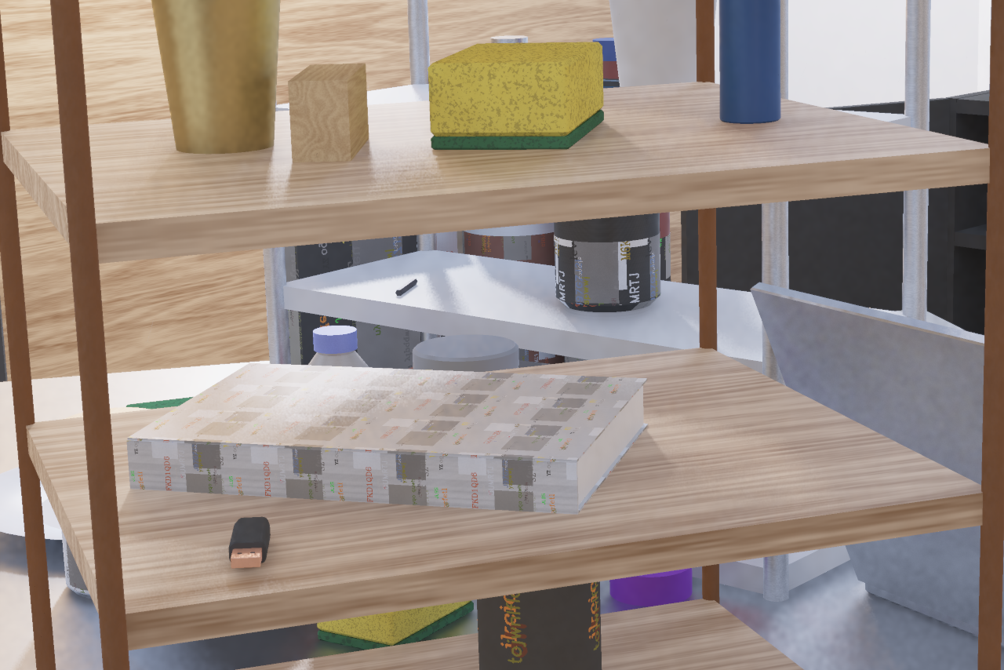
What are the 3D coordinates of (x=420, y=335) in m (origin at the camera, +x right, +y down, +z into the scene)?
(-0.068, 0.000, 1.750)

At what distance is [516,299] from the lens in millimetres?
1485

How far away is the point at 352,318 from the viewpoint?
1515 millimetres

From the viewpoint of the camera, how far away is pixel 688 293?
1.49 meters

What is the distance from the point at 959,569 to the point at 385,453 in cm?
41.7

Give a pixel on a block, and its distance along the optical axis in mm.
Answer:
(328, 112), 928 mm

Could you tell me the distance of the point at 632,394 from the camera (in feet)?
3.40

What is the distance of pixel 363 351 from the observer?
5.648 feet

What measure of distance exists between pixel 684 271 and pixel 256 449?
1539 mm

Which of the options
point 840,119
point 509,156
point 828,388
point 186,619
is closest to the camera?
point 186,619

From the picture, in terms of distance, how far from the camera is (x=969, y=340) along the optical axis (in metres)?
1.08

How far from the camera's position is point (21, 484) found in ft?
3.67

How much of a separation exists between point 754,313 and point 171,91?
55.8cm

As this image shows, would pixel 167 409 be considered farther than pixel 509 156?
Yes

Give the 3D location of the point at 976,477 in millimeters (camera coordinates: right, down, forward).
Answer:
(259, 78, 1144)

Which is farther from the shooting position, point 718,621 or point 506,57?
point 718,621

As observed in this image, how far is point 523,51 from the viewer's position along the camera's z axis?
3.260 ft

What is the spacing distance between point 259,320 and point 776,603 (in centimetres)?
314.7
